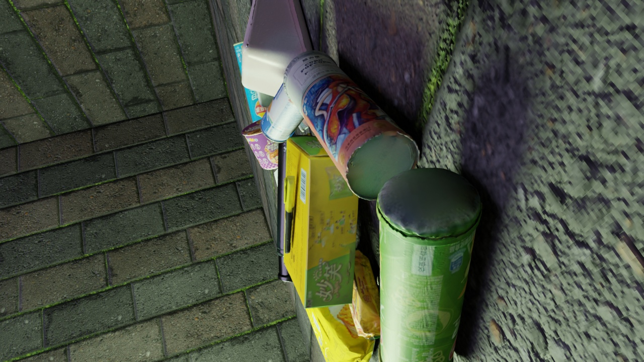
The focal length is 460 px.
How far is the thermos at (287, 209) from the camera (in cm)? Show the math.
Opposite edges: (296, 136), (278, 278)
True size parallel to the image plane ≈ 24.2 cm
Size in pixels = √((296 − 278)² + (278 − 136)²) = 143 px
Distance from the camera = focal length × true size / size in pixels = 460 × 24.2 / 143 = 77.8 cm
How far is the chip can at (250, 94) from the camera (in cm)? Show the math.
Opposite edges: (241, 42), (260, 119)
True size parallel to the image plane ≈ 19.5 cm
Size in pixels = √((260 − 241)² + (119 − 42)²) = 79 px
Distance from the camera = focal length × true size / size in pixels = 460 × 19.5 / 79 = 113.5 cm
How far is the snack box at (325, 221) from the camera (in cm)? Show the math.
Opposite edges: (316, 137), (316, 307)
True size parallel to the image plane ≈ 24.2 cm
Size in pixels = 307 − 137 = 170 px
Distance from the camera = focal length × true size / size in pixels = 460 × 24.2 / 170 = 65.5 cm
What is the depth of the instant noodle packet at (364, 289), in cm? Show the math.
Opposite edges: (363, 254), (364, 338)
True size parallel to the image plane ≈ 12.6 cm
Size in pixels = √((364 − 363)² + (338 − 254)²) = 84 px
Distance from the camera = focal length × true size / size in pixels = 460 × 12.6 / 84 = 69.0 cm
